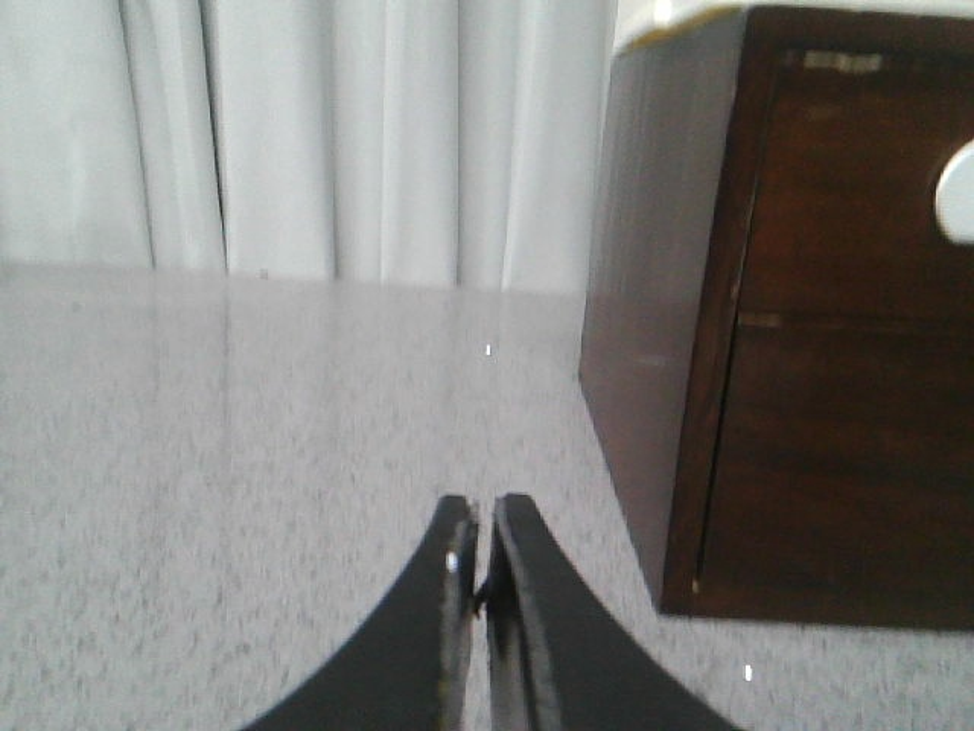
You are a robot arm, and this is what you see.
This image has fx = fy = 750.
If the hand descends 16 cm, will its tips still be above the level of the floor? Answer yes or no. No.
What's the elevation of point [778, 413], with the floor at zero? Approximately 8.5 cm.
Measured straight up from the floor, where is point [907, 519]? Approximately 4.7 cm.
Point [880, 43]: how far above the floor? Approximately 20.3 cm.
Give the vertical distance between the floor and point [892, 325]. Approximately 11.8 cm.
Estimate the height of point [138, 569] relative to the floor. Approximately 0.0 cm.
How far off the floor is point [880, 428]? Approximately 8.1 cm.
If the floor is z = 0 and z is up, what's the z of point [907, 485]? Approximately 6.1 cm.
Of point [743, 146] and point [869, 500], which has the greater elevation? Point [743, 146].
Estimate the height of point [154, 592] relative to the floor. Approximately 0.0 cm.
